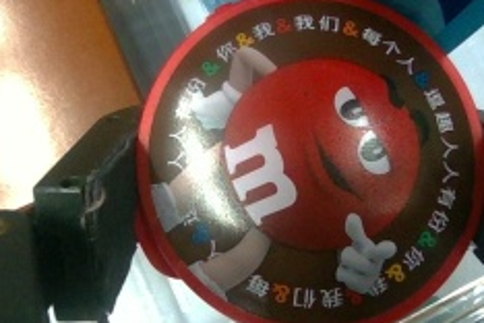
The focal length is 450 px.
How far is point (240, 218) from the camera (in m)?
0.086
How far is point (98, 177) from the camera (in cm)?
7.1
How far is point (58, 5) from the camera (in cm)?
11.5
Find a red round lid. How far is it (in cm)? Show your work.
Location: (313, 152)
Endpoints: (139, 164), (482, 164)
Span in the image = 482 - 139 = 343 px
True span: about 6.5 cm
Distance from the camera = focal length * true span / span in the image = 450 * 6.5 / 343 = 8.5 cm
